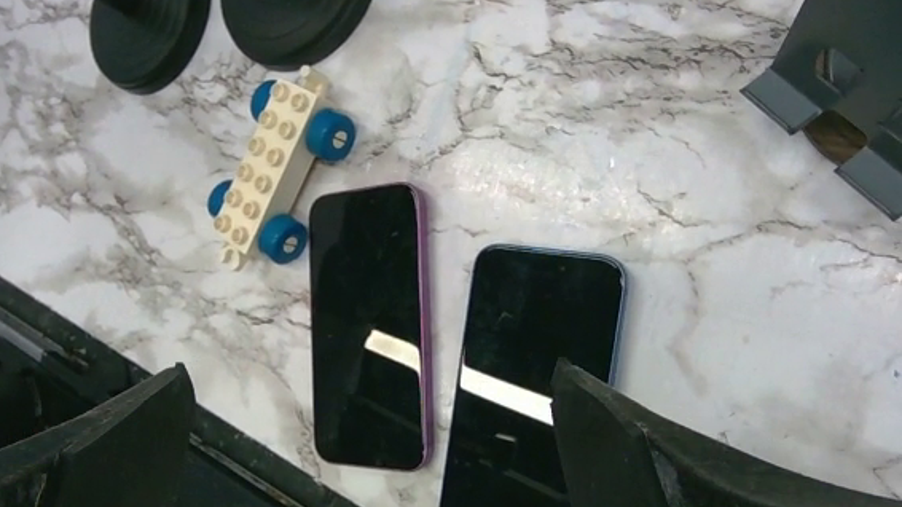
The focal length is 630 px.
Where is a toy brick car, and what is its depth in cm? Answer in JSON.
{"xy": [298, 131], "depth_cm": 33.4}
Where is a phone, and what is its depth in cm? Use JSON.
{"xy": [542, 306], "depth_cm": 28.1}
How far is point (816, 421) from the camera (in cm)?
23.5
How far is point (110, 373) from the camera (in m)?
0.450
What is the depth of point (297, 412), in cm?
36.0
